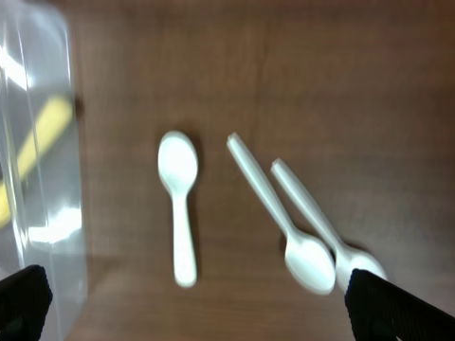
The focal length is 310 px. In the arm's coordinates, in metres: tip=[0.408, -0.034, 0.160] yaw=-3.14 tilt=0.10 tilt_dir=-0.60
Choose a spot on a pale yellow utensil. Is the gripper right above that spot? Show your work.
Pale yellow utensil: pixel (55, 116)
Where the gripper would land: (215, 136)
Gap right in the picture ~ -0.131 m
Gap up in the picture ~ 0.015 m
Picture right, in the arm's axes = (cos(yaw), sin(yaw)) = (cos(-3.14), sin(-3.14)) = (-1.000, -0.002)
Picture up, in the arm's axes = (-sin(yaw), cos(yaw)) = (0.002, -1.000)
Move = gap right * picture right + gap up * picture up = -0.131 * (-1.000, -0.002) + 0.015 * (0.002, -1.000) = (0.131, -0.015) m
Target = tip + move = (0.408, -0.034) + (0.131, -0.015) = (0.539, -0.049) m
Distance to move = sqrt(0.131**2 + (-0.015)**2) = 0.132 m
Lined up (within 0.02 m)? 0.132 >= 0.02, so no
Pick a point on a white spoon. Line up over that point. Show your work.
White spoon: pixel (177, 159)
Where the gripper would land: (215, 136)
Gap right in the picture ~ -0.030 m
Gap up in the picture ~ -0.018 m
Picture right, in the arm's axes = (cos(yaw), sin(yaw)) = (cos(-3.14), sin(-3.14)) = (-1.000, -0.002)
Picture up, in the arm's axes = (-sin(yaw), cos(yaw)) = (0.002, -1.000)
Move = gap right * picture right + gap up * picture up = -0.030 * (-1.000, -0.002) + (-0.018) * (0.002, -1.000) = (0.030, 0.018) m
Target = tip + move = (0.408, -0.034) + (0.030, 0.018) = (0.438, -0.016) m
Distance to move = sqrt(0.030**2 + 0.018**2) = 0.035 m
Lined up to begin with (within 0.02 m)? 0.035 >= 0.02, so no
